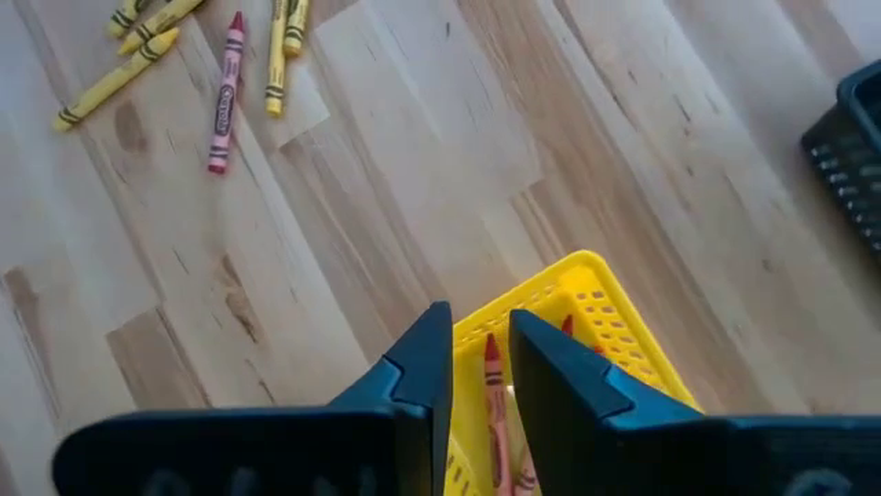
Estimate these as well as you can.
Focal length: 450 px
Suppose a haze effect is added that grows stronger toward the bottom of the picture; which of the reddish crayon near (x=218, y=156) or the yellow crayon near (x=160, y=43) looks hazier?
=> the reddish crayon
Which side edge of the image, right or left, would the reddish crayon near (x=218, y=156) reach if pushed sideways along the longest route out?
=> right
